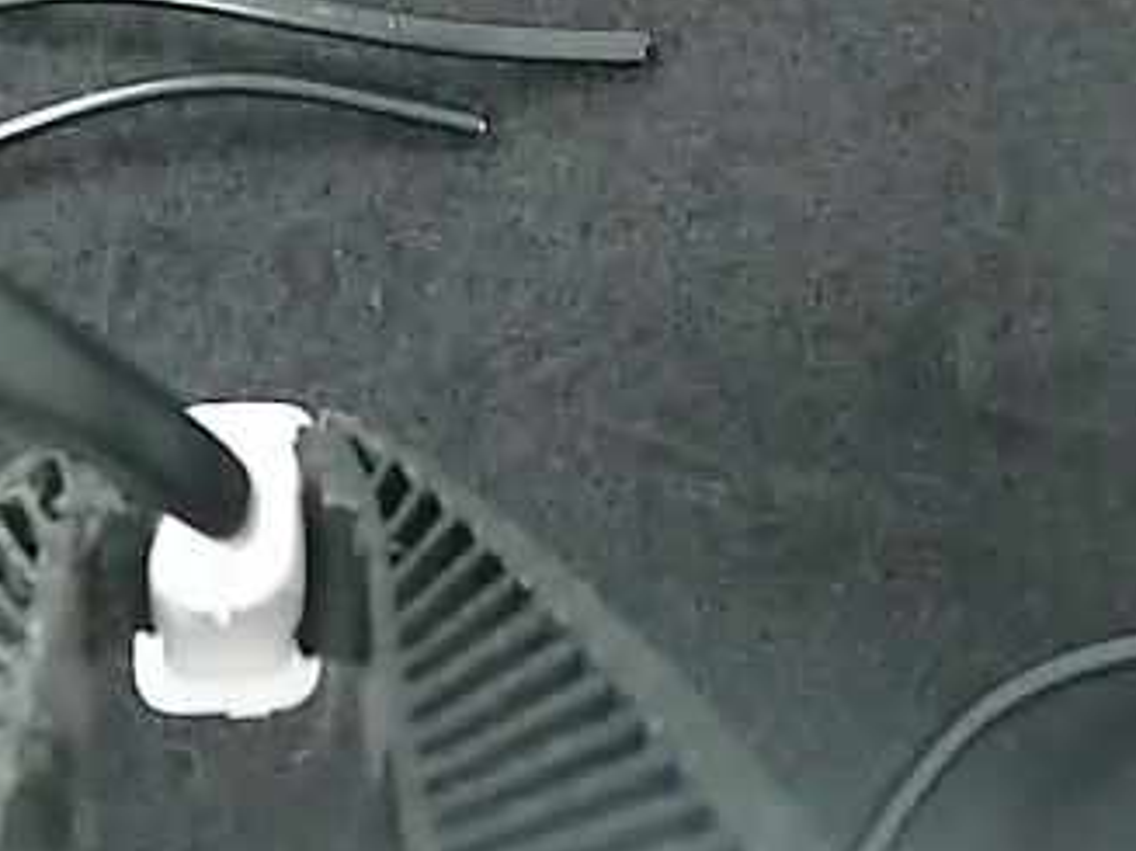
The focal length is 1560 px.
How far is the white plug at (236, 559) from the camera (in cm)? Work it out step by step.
Physical size: about 1.2 cm
Edge pixels: (147, 559), (303, 559)
Size in pixels = 303 - 147 = 156 px
Distance from the camera = focal length * physical size / size in pixels = 1560 * 1.2 / 156 = 12.0 cm
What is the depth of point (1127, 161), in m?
0.196
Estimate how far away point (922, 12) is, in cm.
20.6
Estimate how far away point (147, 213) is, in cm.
21.7
